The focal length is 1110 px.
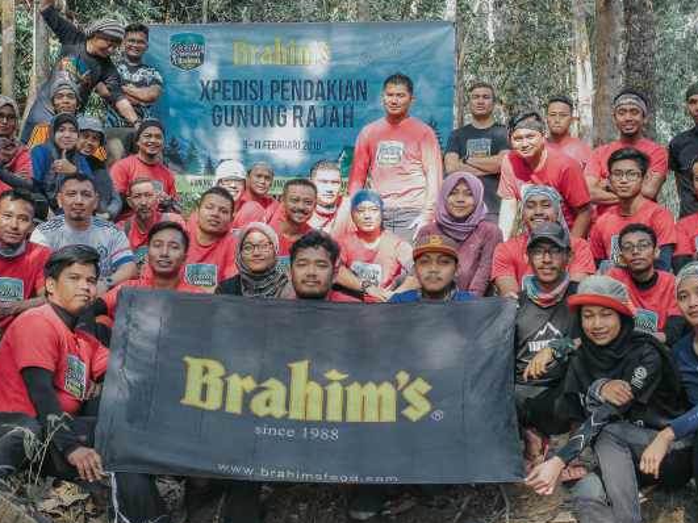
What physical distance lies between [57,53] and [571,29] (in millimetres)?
11478

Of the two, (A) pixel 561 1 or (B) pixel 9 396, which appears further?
(A) pixel 561 1

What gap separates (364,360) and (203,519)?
1.32 metres

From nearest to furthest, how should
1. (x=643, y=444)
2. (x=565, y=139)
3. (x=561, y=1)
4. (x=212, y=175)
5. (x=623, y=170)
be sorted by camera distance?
(x=643, y=444) < (x=623, y=170) < (x=565, y=139) < (x=212, y=175) < (x=561, y=1)

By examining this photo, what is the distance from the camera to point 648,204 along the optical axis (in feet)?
23.2

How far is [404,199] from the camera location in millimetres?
8417

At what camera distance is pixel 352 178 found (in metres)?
8.45

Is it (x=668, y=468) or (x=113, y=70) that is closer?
(x=668, y=468)

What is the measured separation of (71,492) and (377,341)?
1.87 m

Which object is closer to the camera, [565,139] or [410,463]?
[410,463]

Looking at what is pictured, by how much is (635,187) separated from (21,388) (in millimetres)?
3872

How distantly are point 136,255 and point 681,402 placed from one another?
364cm

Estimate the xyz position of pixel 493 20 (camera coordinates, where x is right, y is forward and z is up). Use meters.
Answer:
(3.27, 25.09, 5.46)

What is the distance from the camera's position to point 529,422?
620cm

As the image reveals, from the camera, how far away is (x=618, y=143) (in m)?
7.81

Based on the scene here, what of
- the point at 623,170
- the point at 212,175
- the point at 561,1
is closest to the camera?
the point at 623,170

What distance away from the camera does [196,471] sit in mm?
5821

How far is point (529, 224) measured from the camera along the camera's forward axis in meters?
7.06

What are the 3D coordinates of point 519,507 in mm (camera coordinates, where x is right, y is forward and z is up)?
(911, 5987, -1317)

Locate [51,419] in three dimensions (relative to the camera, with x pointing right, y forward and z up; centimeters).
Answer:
(-157, 579, -84)

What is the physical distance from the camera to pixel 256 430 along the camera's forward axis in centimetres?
595

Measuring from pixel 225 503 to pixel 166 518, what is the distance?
346 mm

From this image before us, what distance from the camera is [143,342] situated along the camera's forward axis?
615 centimetres
